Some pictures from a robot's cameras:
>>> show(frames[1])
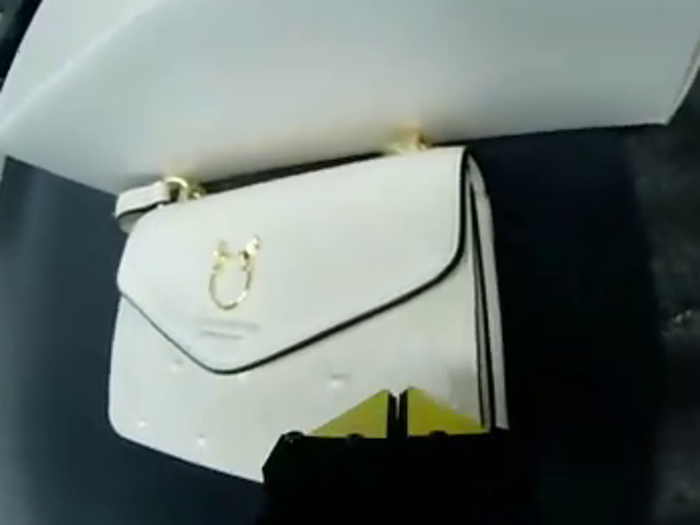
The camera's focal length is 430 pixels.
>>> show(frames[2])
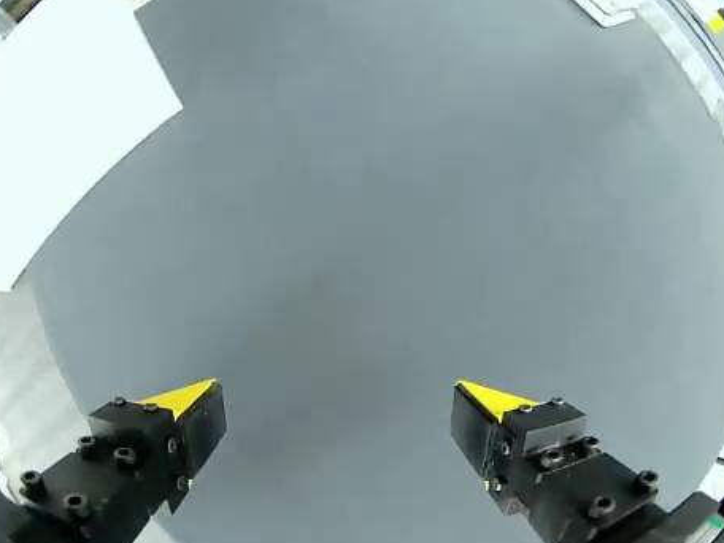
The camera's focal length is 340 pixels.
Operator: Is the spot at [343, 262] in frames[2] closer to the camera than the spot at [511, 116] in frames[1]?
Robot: no
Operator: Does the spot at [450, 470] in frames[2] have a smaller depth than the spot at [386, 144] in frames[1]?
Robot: no
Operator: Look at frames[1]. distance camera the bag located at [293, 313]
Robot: 15.0 centimetres
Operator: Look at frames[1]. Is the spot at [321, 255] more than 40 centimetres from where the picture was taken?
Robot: no
